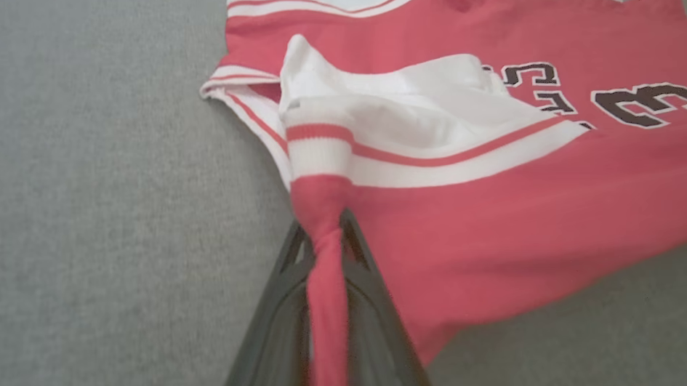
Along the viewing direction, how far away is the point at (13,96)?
roughly 6.4in
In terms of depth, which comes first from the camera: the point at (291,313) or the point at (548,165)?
the point at (291,313)
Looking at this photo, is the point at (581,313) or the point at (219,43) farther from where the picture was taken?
the point at (219,43)
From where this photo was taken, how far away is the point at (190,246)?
roughly 5.2in
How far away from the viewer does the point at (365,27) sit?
roughly 9.1in
